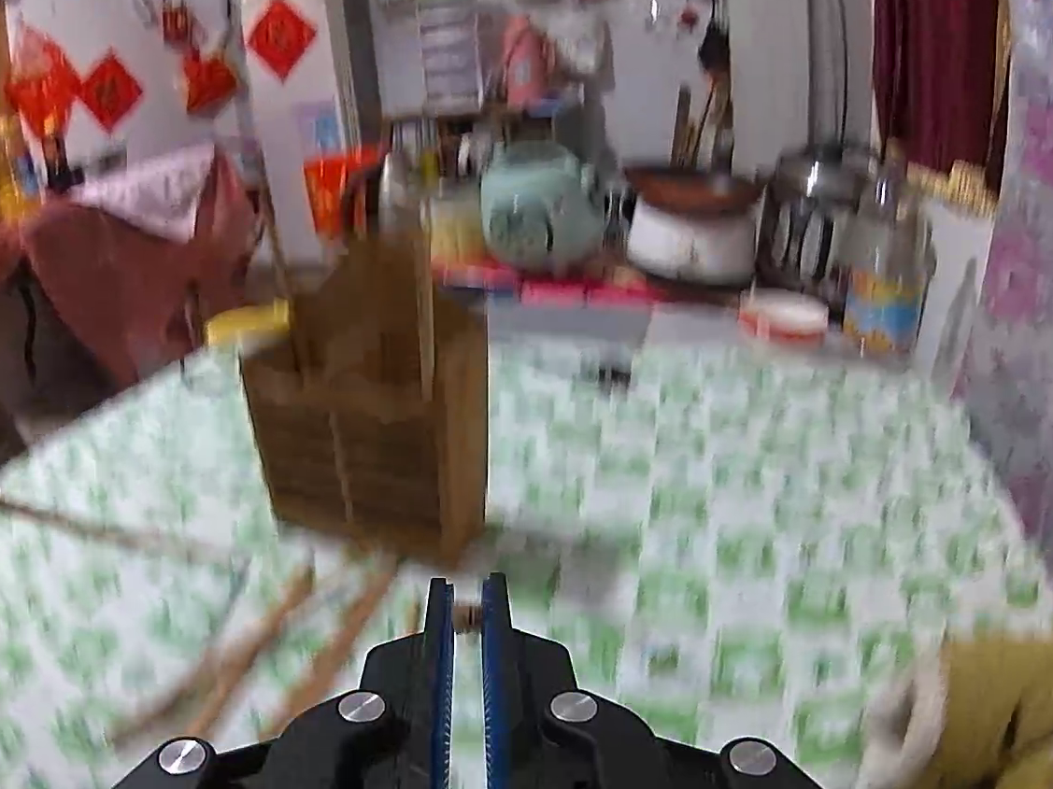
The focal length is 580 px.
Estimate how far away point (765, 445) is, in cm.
45.9
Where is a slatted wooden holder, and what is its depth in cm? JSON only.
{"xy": [372, 405], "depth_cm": 32.0}
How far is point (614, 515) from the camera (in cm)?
39.7
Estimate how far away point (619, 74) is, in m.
1.972
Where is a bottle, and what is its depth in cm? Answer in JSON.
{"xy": [886, 254], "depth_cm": 56.4}
